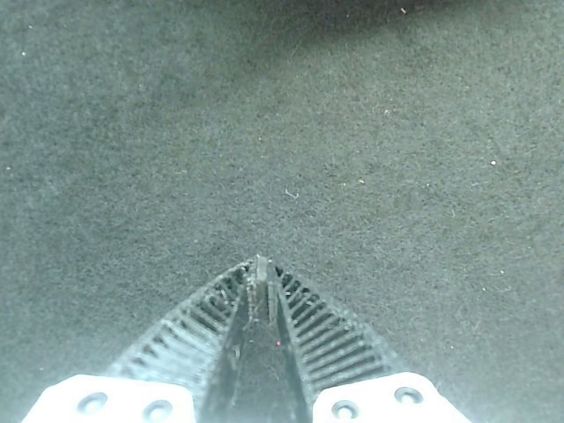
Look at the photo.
Camera distance of pixel column 559, row 406? Roughly is fine.

6 inches

